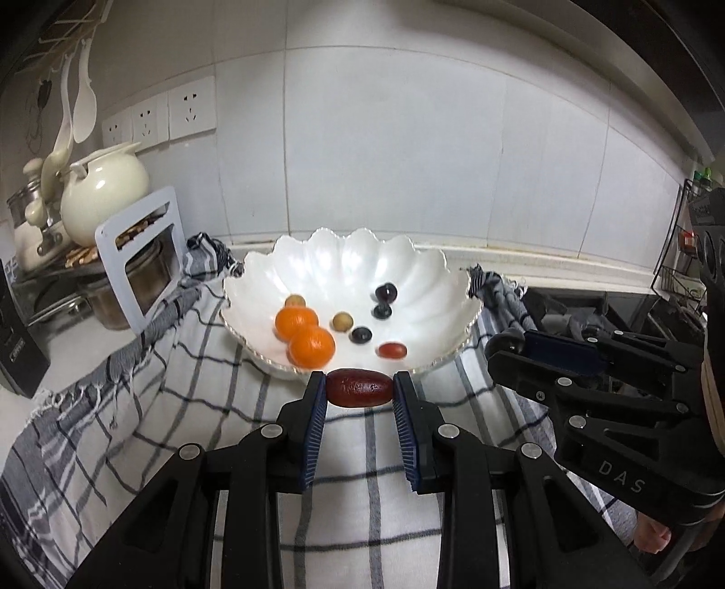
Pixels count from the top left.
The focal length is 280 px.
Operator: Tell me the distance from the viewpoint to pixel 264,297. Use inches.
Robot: roughly 12.8 in
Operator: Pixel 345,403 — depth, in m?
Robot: roughly 0.115 m
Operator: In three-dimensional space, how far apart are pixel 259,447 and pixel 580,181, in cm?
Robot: roughly 60.2 cm
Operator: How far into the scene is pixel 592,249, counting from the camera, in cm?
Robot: roughly 44.9 cm
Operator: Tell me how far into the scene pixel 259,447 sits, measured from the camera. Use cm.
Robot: roughly 6.9 cm
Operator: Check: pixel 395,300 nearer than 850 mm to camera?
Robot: yes
